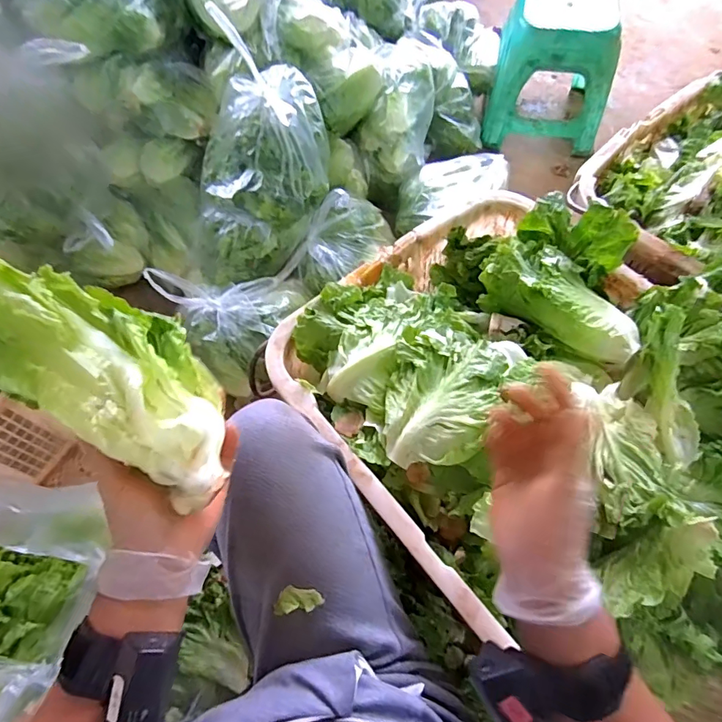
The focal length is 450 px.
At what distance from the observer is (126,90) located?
3.264 feet

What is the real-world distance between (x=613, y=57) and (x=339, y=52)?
0.65 metres

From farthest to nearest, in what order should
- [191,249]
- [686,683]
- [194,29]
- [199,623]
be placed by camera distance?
[194,29] > [191,249] > [199,623] > [686,683]

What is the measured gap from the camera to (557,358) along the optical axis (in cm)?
59.3

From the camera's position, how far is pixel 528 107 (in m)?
1.36

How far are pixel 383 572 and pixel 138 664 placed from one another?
25.2 centimetres

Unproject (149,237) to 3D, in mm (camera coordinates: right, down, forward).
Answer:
(-478, -277, 1058)

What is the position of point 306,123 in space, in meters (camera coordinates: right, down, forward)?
(-0.099, -0.436, 0.870)

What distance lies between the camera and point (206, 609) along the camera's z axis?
2.412 feet

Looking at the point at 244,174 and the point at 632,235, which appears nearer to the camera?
the point at 632,235

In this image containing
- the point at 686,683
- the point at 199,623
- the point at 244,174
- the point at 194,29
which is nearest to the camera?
the point at 686,683

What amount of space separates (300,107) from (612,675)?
3.022 ft

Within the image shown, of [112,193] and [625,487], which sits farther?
[112,193]

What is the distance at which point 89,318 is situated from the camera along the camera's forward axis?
1.134 feet

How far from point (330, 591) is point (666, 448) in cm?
40.9

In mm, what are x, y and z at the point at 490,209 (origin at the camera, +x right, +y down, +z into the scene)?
(200, -231, 705)

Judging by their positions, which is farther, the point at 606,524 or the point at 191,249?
the point at 191,249

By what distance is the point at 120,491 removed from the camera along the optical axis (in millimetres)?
313

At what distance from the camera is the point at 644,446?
0.48 m

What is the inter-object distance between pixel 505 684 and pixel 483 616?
0.471 feet

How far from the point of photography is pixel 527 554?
11.42 inches

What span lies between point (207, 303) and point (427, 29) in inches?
39.08

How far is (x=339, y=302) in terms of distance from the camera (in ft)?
1.91
